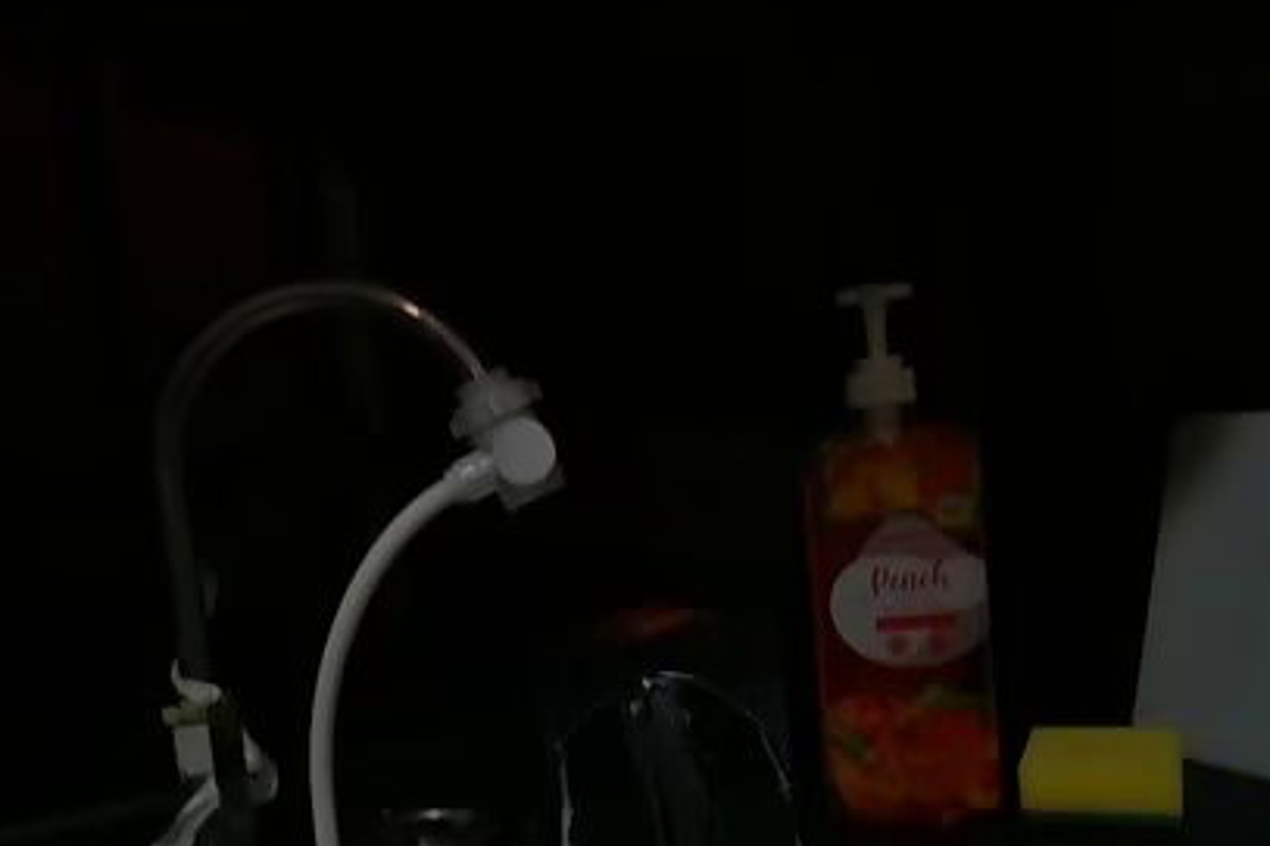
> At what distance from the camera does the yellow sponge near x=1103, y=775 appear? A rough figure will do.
62 cm
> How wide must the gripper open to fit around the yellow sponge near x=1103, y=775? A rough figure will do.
5 cm
